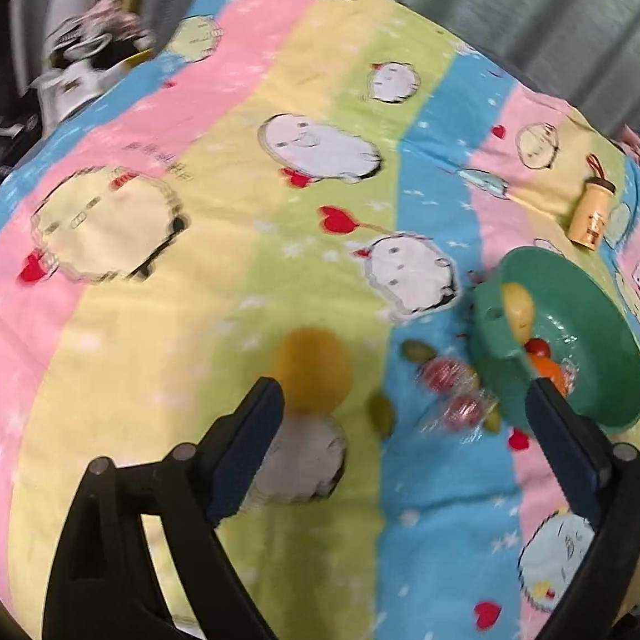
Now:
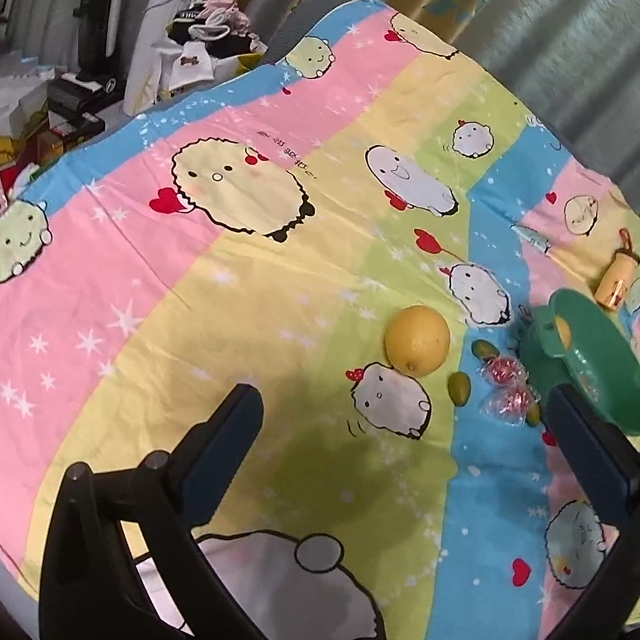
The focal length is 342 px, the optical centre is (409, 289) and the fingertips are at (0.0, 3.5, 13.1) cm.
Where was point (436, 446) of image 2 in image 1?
[355, 498]
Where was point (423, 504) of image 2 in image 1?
[345, 571]
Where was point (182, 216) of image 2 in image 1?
[46, 282]
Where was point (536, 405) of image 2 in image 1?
[494, 409]
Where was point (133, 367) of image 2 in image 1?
[32, 469]
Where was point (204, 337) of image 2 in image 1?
[79, 423]
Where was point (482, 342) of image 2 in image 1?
[411, 343]
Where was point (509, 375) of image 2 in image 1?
[449, 382]
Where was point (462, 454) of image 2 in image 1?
[393, 497]
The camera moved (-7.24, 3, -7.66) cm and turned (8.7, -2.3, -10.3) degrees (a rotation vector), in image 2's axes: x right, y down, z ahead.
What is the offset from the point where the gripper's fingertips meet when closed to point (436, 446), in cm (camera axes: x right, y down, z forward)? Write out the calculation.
Same point in image 1: (355, 498)
Lens distortion: too large to triangulate
Depth by eye: about 24.2 cm
Right of the camera: about 2.1 cm
Down from the camera: about 12.1 cm
From the fingertips = (right, down, depth) - fingertips = (2.1, 12.1, 24.2) - (0.0, 3.5, 13.1) = (2.1, 8.6, 11.1) cm
If I closed now, would that point be between the fingertips? no
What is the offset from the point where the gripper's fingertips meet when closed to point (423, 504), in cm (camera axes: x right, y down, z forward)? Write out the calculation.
Same point in image 1: (345, 571)
Lens distortion: too large to triangulate
Depth by eye: about 20.1 cm
Right of the camera: about 1.0 cm
Down from the camera: about 14.8 cm
From the fingertips = (right, down, depth) - fingertips = (1.0, 14.8, 20.1) - (0.0, 3.5, 13.1) = (1.0, 11.3, 7.0) cm
If I closed now, would that point be between the fingertips? no
